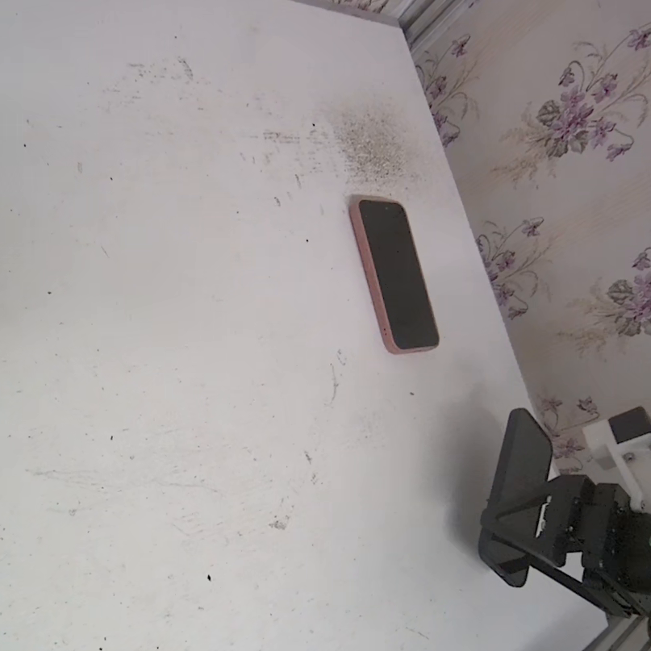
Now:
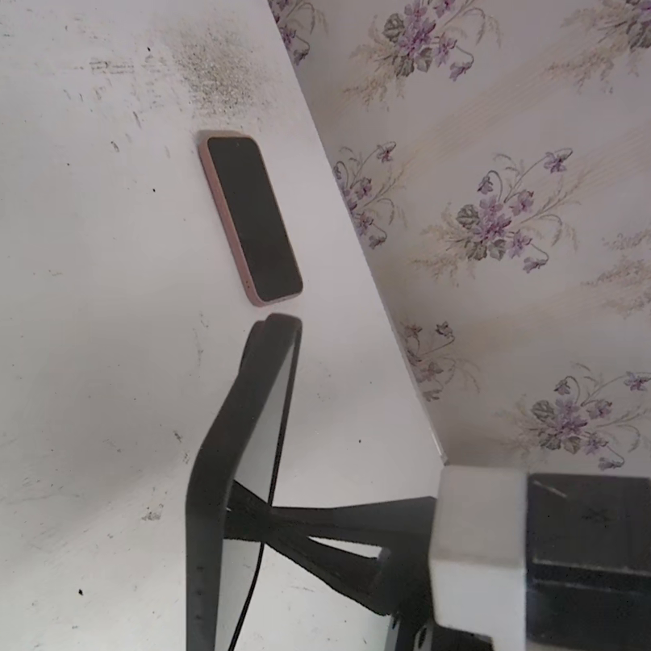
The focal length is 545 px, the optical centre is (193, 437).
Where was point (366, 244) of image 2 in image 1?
[506, 313]
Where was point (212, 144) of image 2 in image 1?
[363, 206]
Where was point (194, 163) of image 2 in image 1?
[345, 221]
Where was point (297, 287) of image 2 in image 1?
[433, 341]
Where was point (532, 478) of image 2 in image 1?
moved
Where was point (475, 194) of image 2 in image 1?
[630, 269]
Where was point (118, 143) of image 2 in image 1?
[281, 199]
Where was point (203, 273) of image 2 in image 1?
[344, 317]
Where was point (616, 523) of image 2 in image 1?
moved
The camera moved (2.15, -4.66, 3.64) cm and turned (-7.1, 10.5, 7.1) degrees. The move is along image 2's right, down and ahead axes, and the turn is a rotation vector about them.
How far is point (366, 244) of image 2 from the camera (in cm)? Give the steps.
Same point in image 1: (506, 313)
Lens distortion: small, but non-square pixels can throw off triangulation
Depth ~ 72.1 cm
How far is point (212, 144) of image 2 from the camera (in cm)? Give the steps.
Same point in image 1: (363, 206)
Lens distortion: small, but non-square pixels can throw off triangulation
Depth ~ 49.0 cm
